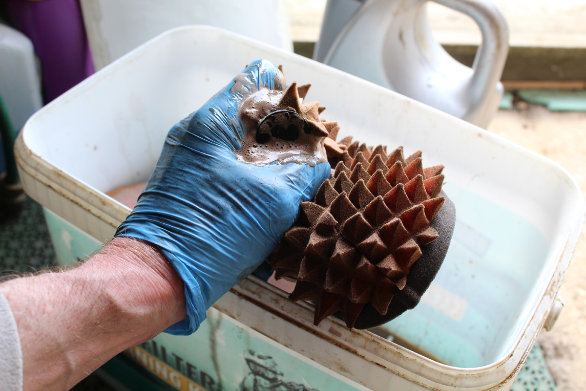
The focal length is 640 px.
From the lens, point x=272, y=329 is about 45.0 cm away.
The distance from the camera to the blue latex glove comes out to 42.8 cm.
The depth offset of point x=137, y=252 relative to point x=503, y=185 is -15.8 cm.
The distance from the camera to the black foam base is 41.3 cm.
